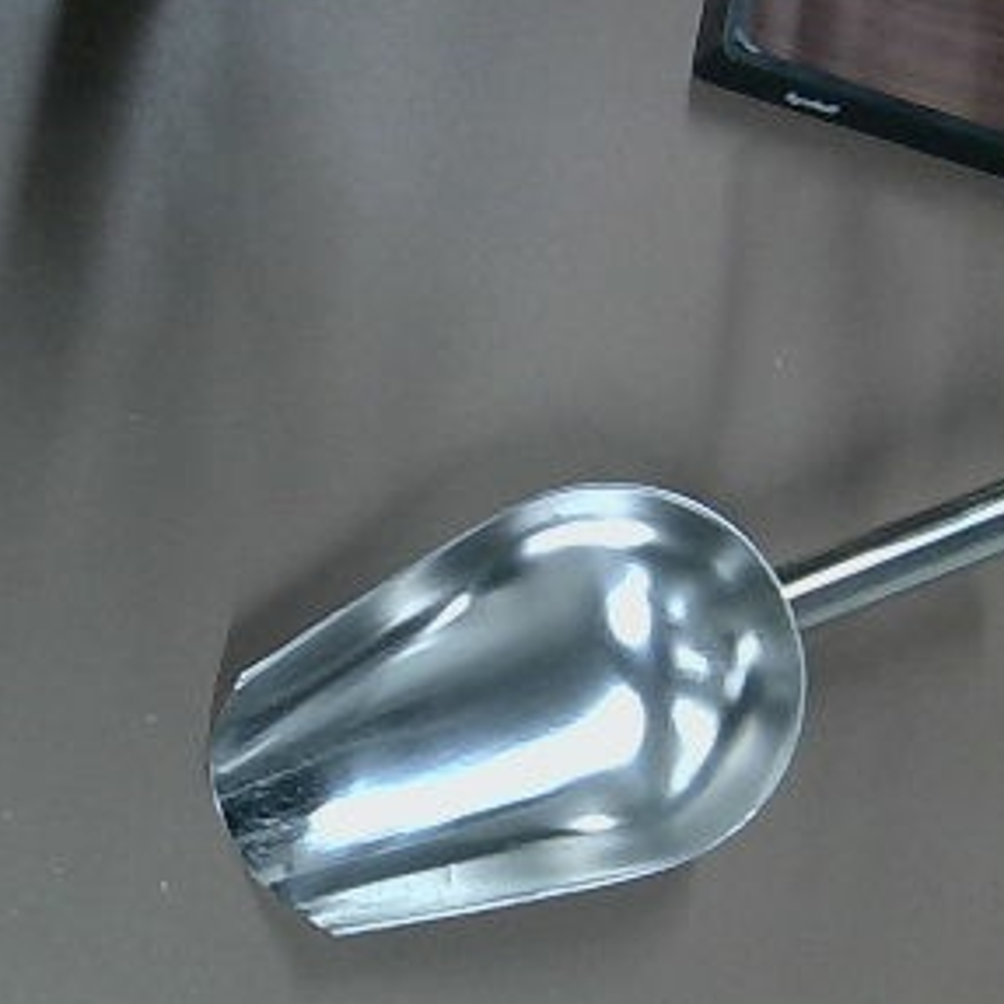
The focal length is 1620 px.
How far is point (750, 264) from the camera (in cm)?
45.6
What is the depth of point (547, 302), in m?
0.443
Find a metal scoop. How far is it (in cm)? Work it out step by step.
Location: (561, 701)
Edge pixels: (634, 488), (709, 844)
Size in pixels = sqrt((709 - 634)**2 + (844 - 488)**2) = 364 px
Real size ~ 9.1 cm
Depth = focal length * real size / size in pixels = 1620 * 9.1 / 364 = 40.5 cm
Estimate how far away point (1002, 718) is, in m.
0.462
